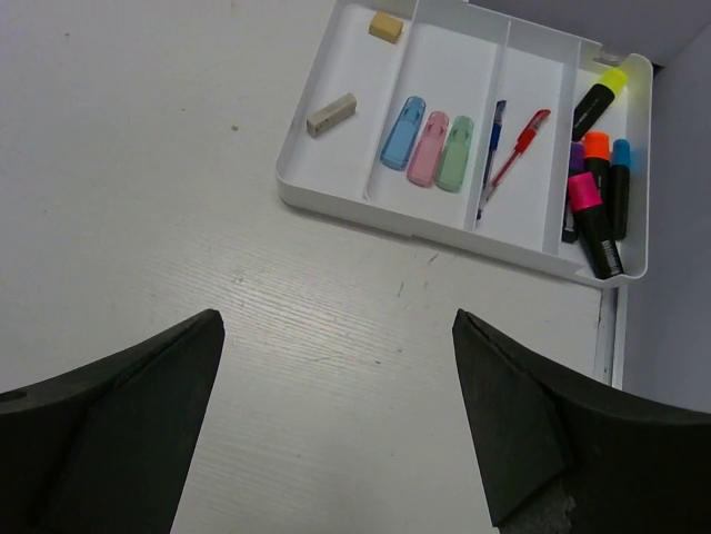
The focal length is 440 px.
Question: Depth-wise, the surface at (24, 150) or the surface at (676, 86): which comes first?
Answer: surface at (24, 150)

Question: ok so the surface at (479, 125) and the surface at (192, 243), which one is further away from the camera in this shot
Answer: surface at (479, 125)

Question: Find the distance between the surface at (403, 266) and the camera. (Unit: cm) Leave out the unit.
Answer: 40.3

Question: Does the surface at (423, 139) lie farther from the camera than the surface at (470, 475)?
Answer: Yes.

